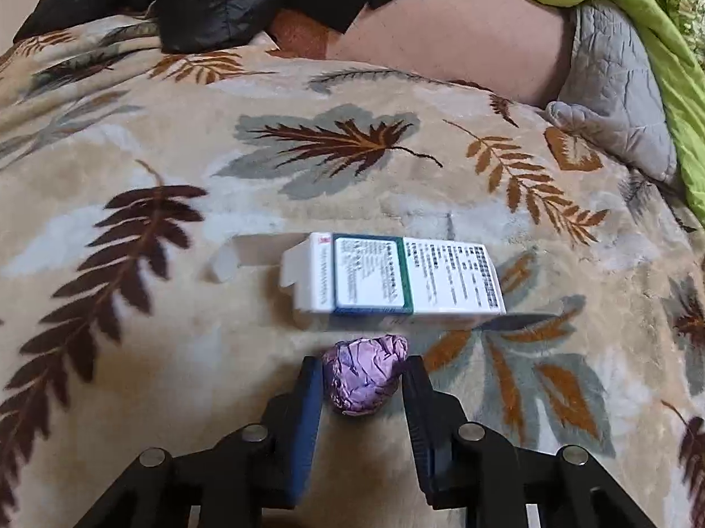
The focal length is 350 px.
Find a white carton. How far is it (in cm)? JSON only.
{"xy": [372, 281], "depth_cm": 12.5}
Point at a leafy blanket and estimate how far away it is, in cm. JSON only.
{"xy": [79, 201], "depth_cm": 14.3}
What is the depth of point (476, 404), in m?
0.135
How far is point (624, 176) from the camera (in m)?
0.377
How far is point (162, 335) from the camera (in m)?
0.124
